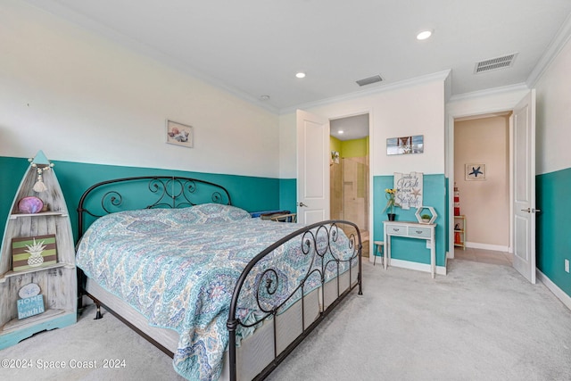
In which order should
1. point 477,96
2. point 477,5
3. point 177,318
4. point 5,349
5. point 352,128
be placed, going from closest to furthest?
point 177,318 → point 5,349 → point 477,5 → point 477,96 → point 352,128

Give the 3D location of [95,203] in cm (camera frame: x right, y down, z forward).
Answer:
(-189, 13, 233)

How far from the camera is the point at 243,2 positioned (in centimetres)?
203

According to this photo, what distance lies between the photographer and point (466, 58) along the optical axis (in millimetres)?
2822

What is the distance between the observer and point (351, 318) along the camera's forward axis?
204 cm

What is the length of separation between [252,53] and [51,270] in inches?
115

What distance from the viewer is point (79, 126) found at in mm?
2258

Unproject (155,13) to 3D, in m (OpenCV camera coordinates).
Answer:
(-1.20, -1.64, 2.17)

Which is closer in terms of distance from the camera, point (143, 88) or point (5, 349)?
point (5, 349)

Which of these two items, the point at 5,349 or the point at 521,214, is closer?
the point at 5,349

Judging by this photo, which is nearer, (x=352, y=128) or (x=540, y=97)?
(x=540, y=97)

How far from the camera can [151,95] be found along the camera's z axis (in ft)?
9.12

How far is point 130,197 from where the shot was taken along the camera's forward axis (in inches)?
102

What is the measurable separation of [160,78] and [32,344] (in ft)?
9.05

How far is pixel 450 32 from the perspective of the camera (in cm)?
238

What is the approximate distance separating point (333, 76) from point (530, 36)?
2058mm

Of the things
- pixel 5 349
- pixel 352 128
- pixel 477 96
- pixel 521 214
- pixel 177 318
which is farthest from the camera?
pixel 352 128

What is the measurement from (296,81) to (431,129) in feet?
6.74

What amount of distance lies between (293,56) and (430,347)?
3.14 metres

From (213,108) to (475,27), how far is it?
3.19 meters

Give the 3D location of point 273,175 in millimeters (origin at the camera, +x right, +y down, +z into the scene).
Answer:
(-237, -299, 4613)

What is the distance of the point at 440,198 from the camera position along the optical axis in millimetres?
3238

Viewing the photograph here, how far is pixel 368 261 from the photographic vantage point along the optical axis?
12.4 ft
